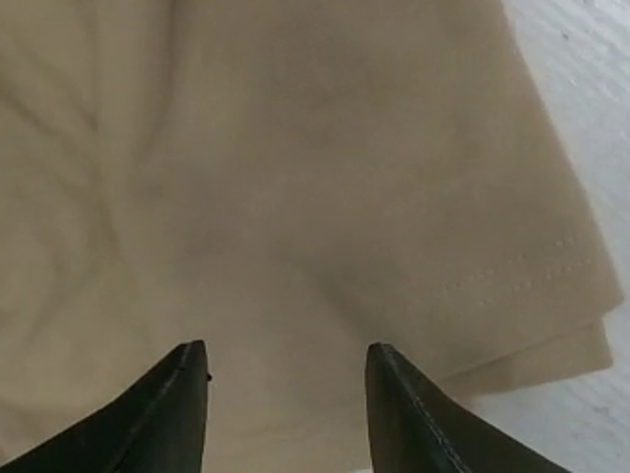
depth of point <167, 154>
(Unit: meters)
0.178 meters.
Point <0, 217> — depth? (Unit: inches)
7.7 inches.
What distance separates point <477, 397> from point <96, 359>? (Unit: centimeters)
10.6 centimeters.
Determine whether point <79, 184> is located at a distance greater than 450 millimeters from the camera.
No.
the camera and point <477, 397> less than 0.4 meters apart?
Yes.
